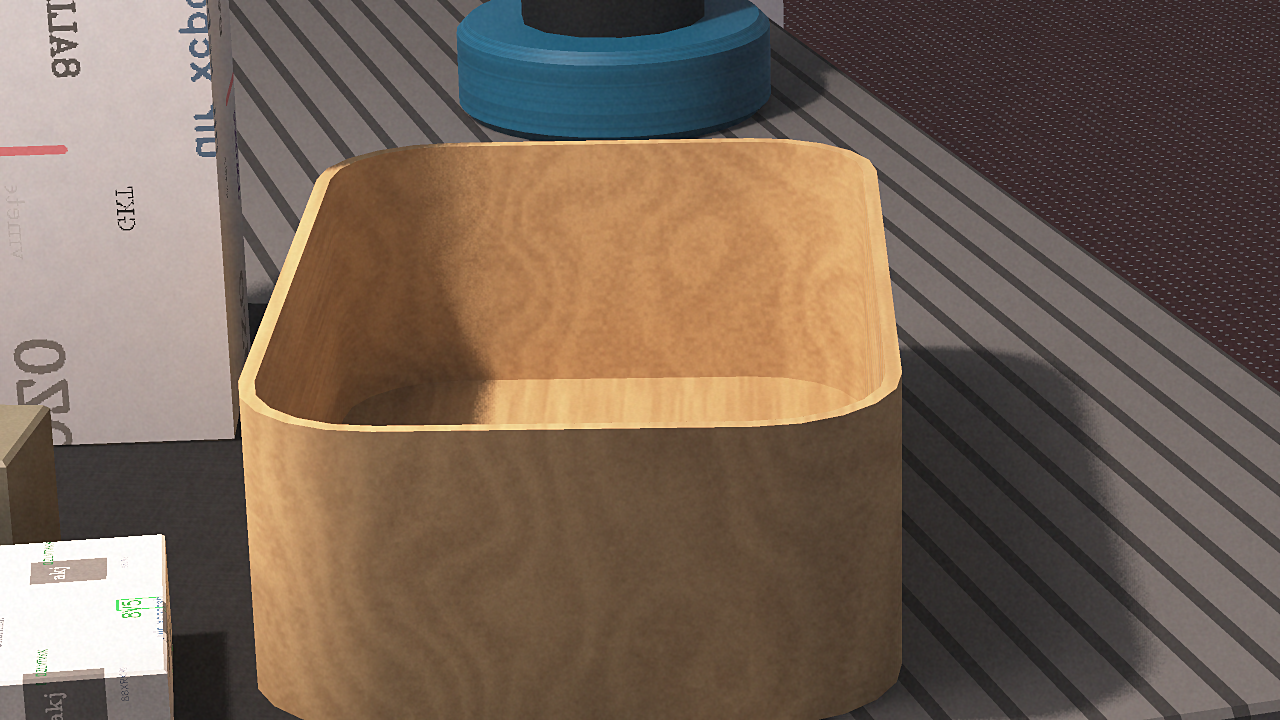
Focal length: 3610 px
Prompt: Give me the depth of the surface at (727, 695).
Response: 0.844 metres.

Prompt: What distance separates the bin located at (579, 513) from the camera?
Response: 0.830 metres.

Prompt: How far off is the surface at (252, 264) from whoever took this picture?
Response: 1.194 metres.

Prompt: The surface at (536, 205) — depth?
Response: 1.052 metres.

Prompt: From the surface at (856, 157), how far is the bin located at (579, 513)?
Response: 0.230 metres.

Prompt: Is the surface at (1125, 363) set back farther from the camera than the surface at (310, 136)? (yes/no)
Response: No.

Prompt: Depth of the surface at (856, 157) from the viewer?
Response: 1.026 metres.

